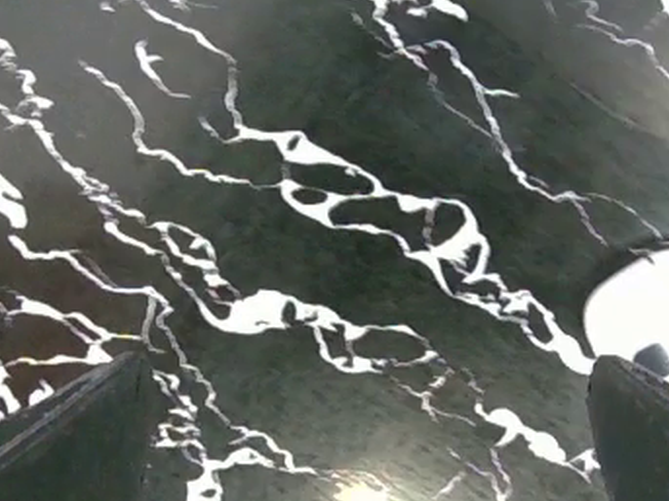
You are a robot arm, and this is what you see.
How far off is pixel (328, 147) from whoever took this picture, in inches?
Roughly 10.8 inches.
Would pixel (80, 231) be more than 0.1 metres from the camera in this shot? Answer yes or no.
Yes
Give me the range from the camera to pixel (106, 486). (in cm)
12.5 centimetres, roughly.
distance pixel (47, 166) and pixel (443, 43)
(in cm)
Somewhere around 16.1 centimetres.
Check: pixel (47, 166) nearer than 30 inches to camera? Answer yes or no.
Yes
